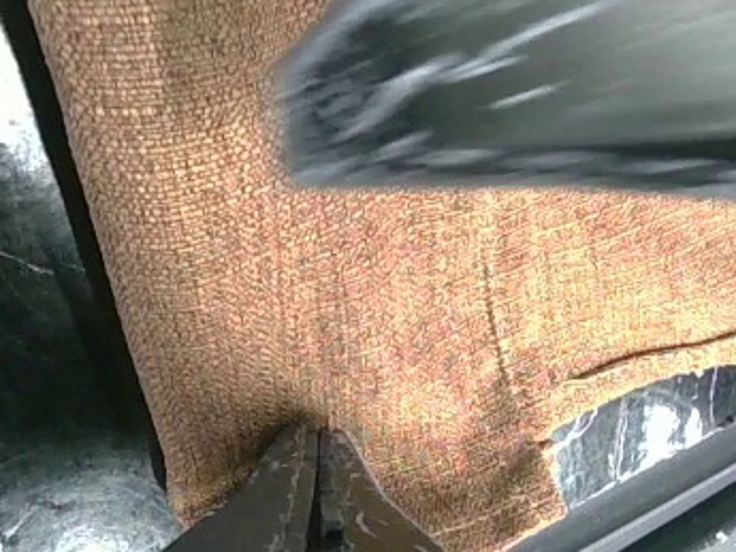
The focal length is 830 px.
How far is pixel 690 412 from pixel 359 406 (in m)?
0.121

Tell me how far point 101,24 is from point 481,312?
8.8 cm

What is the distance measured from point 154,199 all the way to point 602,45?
0.221ft

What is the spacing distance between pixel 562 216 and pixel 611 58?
9.1 centimetres

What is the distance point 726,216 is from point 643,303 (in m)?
0.030

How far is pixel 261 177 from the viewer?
5.06 inches

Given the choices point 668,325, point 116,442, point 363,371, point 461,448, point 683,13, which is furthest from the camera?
point 668,325

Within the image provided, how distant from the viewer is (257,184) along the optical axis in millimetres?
128

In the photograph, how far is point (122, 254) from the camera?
120mm

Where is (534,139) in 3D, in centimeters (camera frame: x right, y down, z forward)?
(1.6, -1.3, 8.2)

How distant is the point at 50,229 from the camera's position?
11.5 centimetres

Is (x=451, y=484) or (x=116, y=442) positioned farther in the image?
(x=451, y=484)

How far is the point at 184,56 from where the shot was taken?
0.116 metres

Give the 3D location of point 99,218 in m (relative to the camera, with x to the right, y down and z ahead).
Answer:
(-0.038, -0.008, 0.117)

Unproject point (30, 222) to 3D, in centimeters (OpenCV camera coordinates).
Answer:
(-4.7, -0.7, 11.3)

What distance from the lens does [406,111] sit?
83mm

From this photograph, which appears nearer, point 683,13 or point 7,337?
point 683,13

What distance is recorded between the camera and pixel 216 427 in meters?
0.138

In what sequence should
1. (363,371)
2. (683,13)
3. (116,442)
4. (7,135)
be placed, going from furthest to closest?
1. (363,371)
2. (116,442)
3. (7,135)
4. (683,13)

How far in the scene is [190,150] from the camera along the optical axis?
0.120 metres

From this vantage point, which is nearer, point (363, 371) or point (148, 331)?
point (148, 331)

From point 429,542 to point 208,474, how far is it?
60 millimetres

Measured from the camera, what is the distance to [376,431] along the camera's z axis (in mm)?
158
